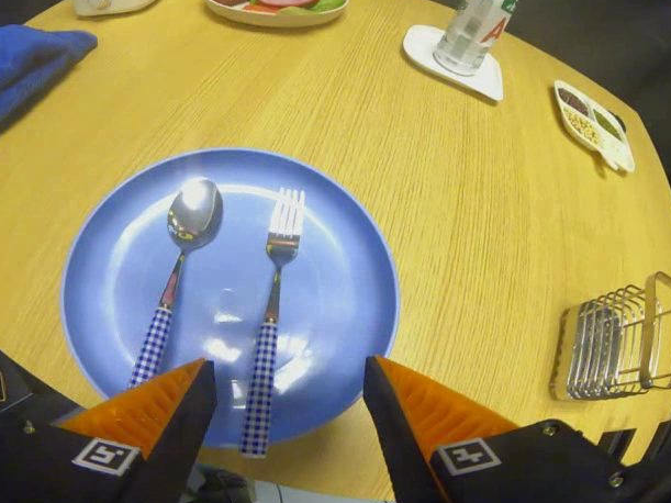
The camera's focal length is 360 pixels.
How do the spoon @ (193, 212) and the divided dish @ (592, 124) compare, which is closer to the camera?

The spoon is closer.

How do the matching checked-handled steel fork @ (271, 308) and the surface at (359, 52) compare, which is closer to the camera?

The matching checked-handled steel fork @ (271, 308) is closer.

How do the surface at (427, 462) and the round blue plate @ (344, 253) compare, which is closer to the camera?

The surface at (427, 462) is closer.

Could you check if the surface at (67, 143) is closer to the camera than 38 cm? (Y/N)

Y

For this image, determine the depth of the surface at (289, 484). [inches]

Estimated at 6.7 in.

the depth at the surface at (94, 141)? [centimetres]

Approximately 24.0 cm.

